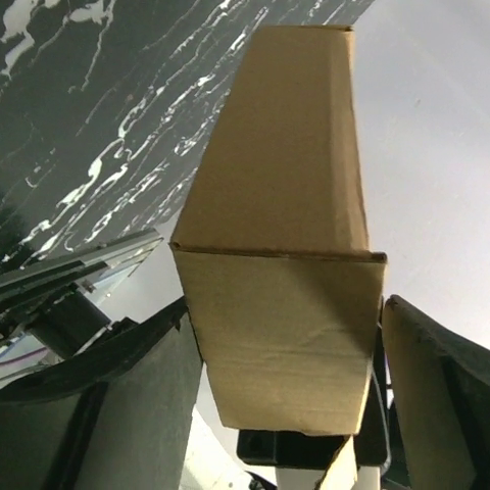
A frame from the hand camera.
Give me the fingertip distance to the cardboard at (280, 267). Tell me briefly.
roughly 4.7 cm
